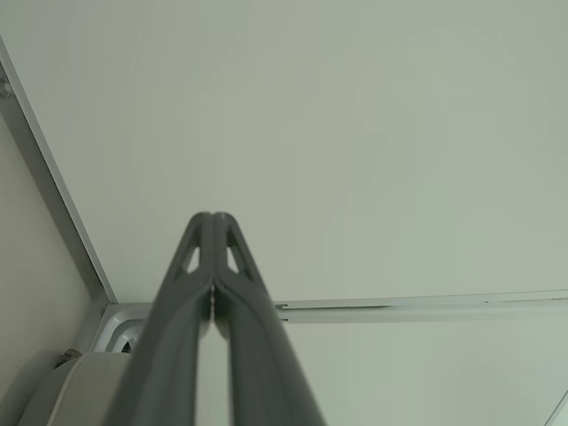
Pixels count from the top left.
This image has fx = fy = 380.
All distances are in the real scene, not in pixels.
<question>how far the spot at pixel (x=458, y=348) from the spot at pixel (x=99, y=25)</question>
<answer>I get 94.8cm.</answer>
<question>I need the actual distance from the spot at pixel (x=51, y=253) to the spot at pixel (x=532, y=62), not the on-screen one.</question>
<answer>Around 85.3cm, point to point.</answer>
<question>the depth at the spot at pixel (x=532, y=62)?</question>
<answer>Roughly 55.9cm.</answer>
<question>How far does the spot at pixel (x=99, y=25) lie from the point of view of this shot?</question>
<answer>Looks like 49.7cm.</answer>
